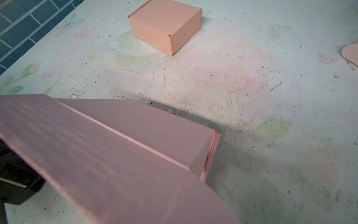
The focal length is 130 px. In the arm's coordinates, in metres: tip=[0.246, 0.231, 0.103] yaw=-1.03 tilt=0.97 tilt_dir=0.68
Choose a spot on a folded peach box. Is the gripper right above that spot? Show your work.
Folded peach box: at (166, 25)
Where the gripper would land: (194, 189)
Gap right in the image ~ -0.039 m
Gap up in the image ~ 0.296 m
Image right, in the arm's axes = (cos(yaw), sin(yaw)) = (cos(-1.03), sin(-1.03)) = (0.515, -0.857)
Image up, in the arm's axes = (-sin(yaw), cos(yaw)) = (0.857, 0.515)
Move = gap right * image right + gap up * image up = -0.039 * (0.515, -0.857) + 0.296 * (0.857, 0.515) = (0.234, 0.186) m
Goal = tip + move = (0.246, 0.231) + (0.234, 0.186) = (0.480, 0.417) m
Length of the move = sqrt(0.234**2 + 0.186**2) = 0.299 m
Lined up (within 0.02 m)? 0.299 >= 0.02, so no
